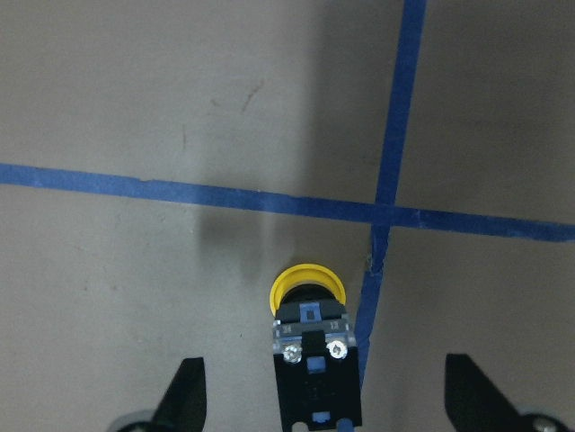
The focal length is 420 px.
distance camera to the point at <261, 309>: 9 inches.
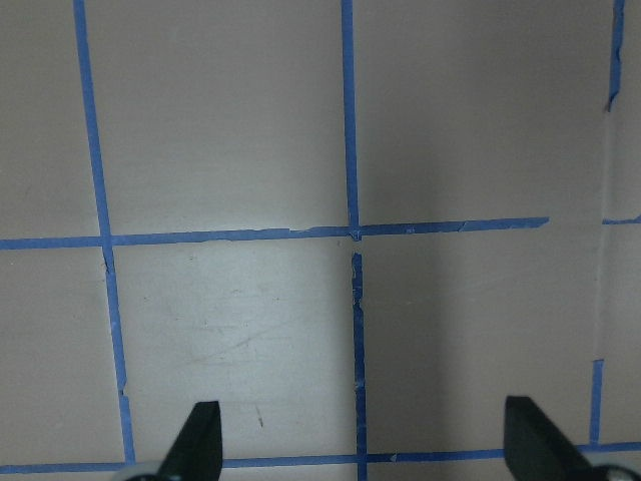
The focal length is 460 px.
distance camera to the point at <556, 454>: 4 inches.
